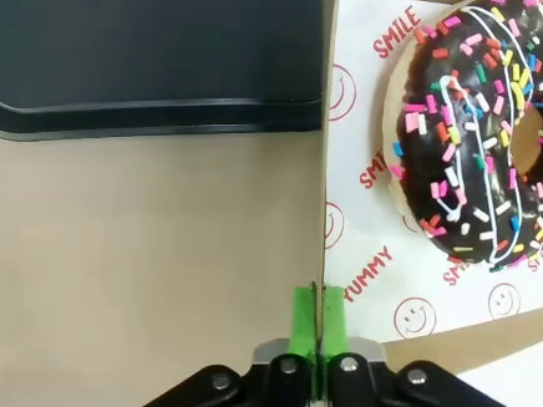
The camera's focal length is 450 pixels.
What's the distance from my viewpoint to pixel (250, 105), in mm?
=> 243 mm
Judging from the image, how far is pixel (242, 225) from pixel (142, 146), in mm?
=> 74 mm
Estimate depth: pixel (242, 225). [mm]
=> 264 mm
